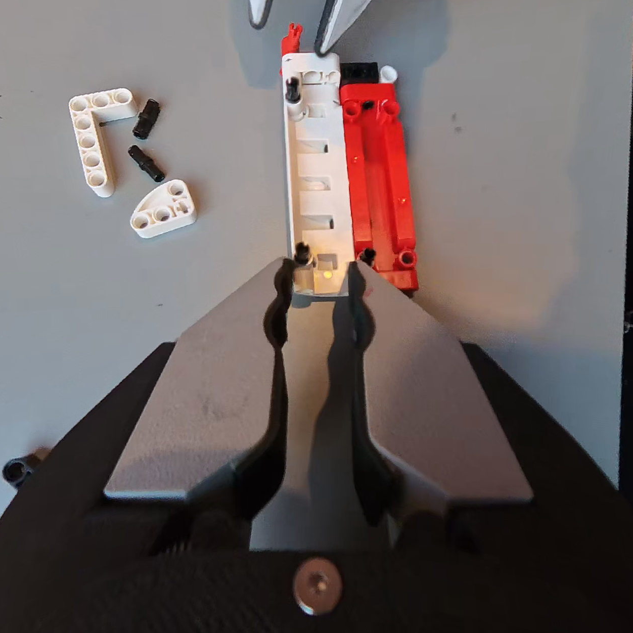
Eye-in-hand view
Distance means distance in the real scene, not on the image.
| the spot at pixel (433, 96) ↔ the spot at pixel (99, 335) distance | 0.170 metres |
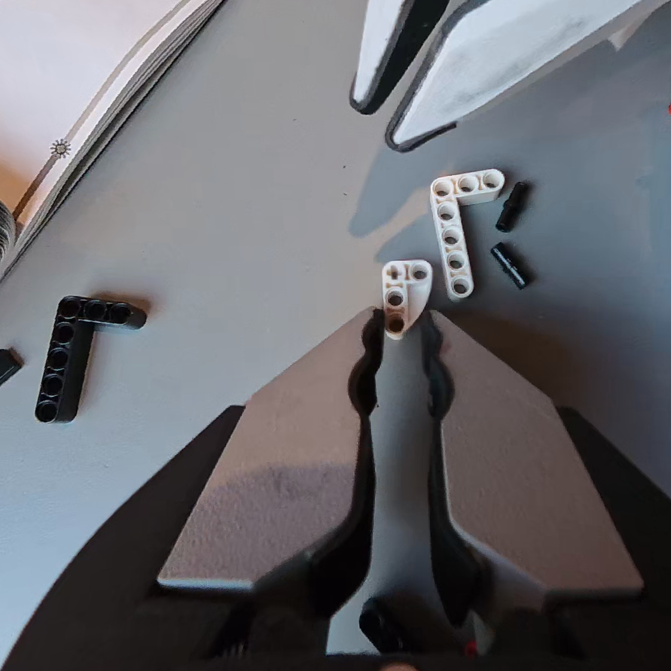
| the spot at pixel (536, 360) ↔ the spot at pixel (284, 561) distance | 0.108 metres |
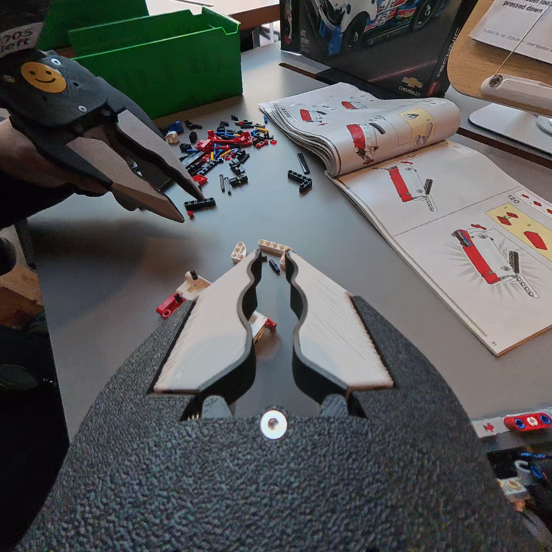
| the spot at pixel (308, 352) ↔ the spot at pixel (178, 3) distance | 1.146 metres |
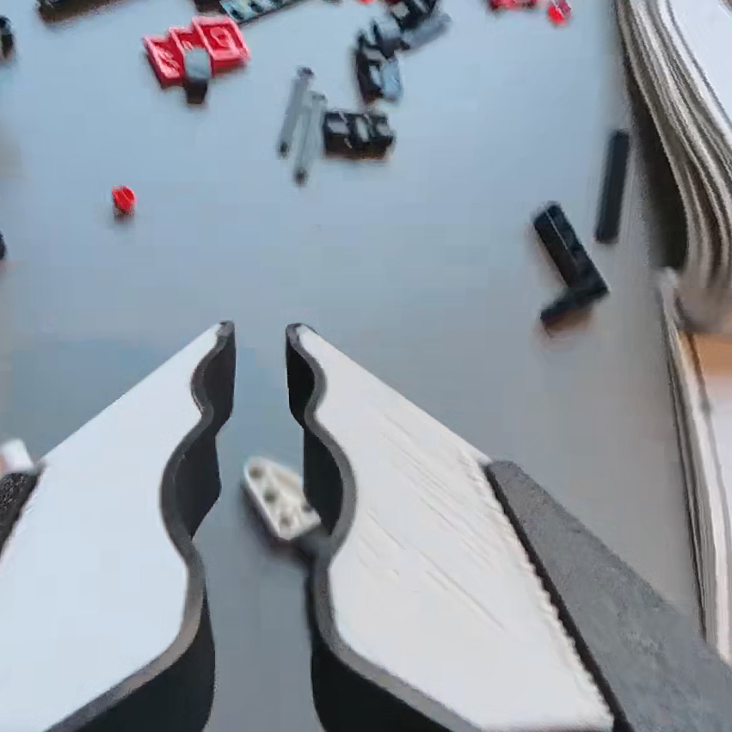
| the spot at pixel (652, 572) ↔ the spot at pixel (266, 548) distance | 0.124 metres |
